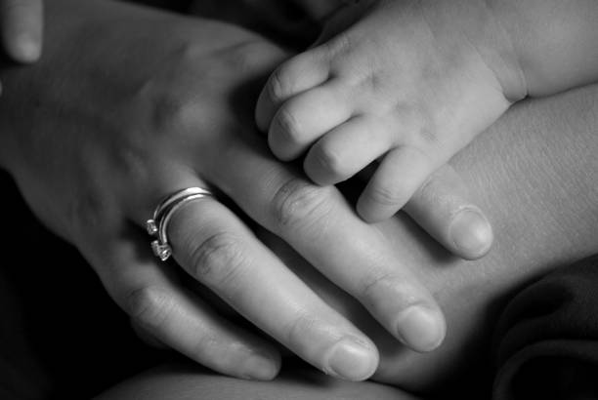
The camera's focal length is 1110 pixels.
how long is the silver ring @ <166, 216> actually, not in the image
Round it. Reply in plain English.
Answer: That's around 2 cm.
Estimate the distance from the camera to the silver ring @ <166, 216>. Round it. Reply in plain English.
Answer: Somewhere near 32 cm.
